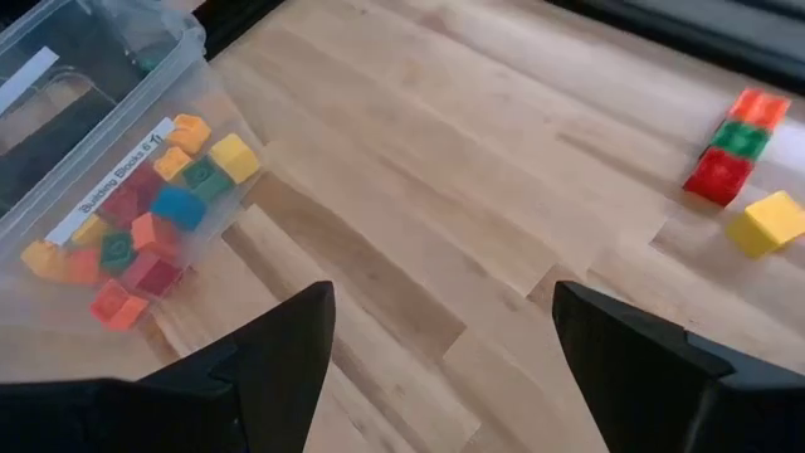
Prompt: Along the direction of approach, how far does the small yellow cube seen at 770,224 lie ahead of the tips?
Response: 15.3 cm or so.

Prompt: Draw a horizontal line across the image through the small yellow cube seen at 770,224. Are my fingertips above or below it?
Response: In the image, the fingertips are below the small yellow cube seen at 770,224.

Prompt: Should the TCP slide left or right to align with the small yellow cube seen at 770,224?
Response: The small yellow cube seen at 770,224? right.

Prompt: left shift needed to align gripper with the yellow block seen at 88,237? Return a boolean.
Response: true

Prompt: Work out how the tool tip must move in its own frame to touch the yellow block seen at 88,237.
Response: In the end effector's own frame, reaching the yellow block seen at 88,237 takes a move of 23.2 cm to the left, 4.9 cm down and 16.2 cm forward.

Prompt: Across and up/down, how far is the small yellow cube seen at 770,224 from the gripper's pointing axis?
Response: Move 22.5 cm to the right and 3.6 cm down.

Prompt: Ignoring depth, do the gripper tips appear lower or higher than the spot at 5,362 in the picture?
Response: In the picture, the gripper tips appear higher than the spot at 5,362.

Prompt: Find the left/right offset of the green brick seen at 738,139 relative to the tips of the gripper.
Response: About 23.6 cm to the right, I think.

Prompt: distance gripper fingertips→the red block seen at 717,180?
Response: I'd put it at 28.8 cm.

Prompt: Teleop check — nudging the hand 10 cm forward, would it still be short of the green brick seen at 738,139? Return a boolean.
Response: true

